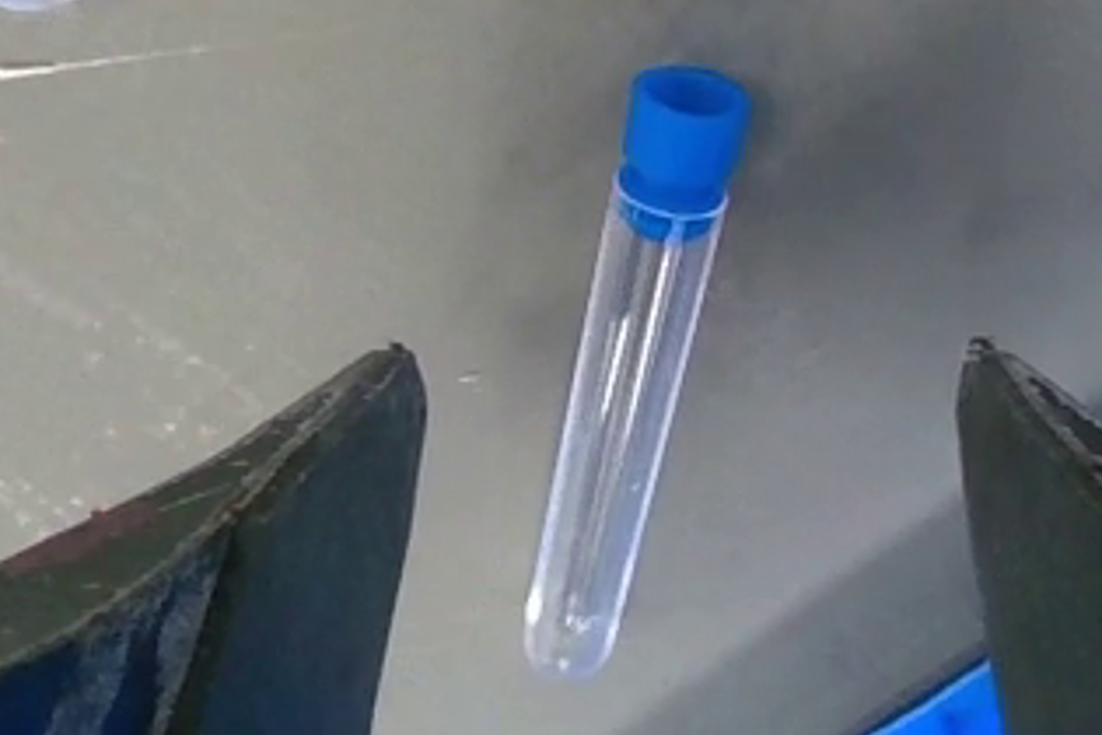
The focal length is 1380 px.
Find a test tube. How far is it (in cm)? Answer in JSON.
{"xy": [690, 113], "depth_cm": 14.7}
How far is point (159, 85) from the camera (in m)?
0.153
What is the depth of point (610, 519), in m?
0.186
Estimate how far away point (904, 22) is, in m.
0.154
